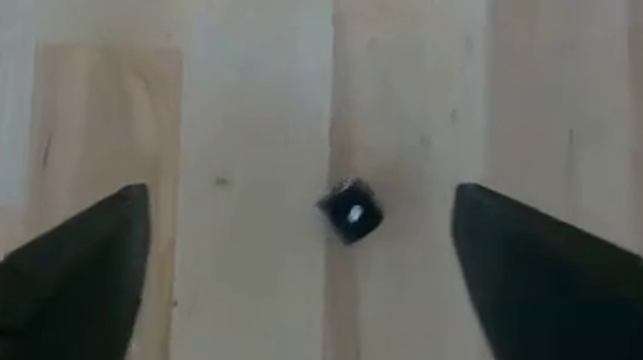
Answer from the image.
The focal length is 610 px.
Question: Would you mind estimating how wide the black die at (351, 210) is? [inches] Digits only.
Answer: 0.5

